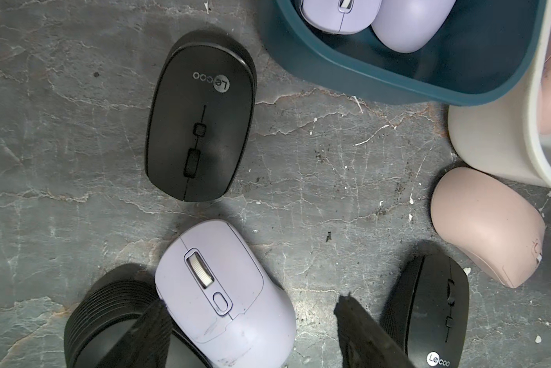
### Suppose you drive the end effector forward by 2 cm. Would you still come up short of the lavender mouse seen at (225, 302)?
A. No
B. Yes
B. Yes

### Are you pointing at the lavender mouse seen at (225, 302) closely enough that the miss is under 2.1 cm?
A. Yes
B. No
B. No

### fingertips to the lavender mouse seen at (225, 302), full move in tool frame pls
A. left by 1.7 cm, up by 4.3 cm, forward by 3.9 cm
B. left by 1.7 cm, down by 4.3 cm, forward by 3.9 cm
B. left by 1.7 cm, down by 4.3 cm, forward by 3.9 cm

